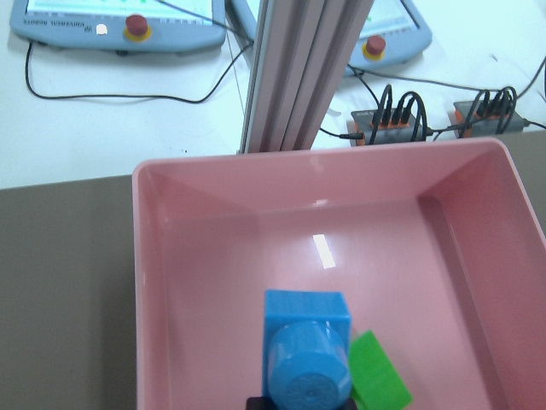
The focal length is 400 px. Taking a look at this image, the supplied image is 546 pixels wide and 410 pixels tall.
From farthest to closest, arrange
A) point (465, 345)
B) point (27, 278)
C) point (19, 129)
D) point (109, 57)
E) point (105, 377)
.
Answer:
point (109, 57)
point (19, 129)
point (465, 345)
point (27, 278)
point (105, 377)

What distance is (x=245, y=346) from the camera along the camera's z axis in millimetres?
351

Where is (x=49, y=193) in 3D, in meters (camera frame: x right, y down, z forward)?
(-0.216, -0.013, 0.383)

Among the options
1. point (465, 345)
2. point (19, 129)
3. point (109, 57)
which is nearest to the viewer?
point (465, 345)

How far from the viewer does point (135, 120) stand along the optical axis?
0.557 meters

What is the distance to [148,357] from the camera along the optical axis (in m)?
0.259

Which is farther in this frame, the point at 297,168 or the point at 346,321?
the point at 297,168

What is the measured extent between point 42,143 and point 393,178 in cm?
44.7

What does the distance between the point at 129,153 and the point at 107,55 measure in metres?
0.171

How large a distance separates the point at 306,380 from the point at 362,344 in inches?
7.85

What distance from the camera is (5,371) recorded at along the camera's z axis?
0.319 m

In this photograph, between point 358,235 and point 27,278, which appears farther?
point 358,235

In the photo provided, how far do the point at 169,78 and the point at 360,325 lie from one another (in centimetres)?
44.3

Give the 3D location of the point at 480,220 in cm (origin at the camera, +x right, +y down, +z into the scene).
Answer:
(20.4, 1.3, 39.0)

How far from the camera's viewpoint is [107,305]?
1.148 ft

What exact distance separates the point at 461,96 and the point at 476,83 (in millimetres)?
51

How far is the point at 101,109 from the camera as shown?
556mm

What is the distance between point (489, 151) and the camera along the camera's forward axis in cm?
36.8

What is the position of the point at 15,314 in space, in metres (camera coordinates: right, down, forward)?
(-0.220, 0.092, 0.337)

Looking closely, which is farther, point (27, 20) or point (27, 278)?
point (27, 20)

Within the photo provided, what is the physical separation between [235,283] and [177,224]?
0.080 metres

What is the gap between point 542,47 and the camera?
74.6 centimetres

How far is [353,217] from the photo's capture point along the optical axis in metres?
0.419
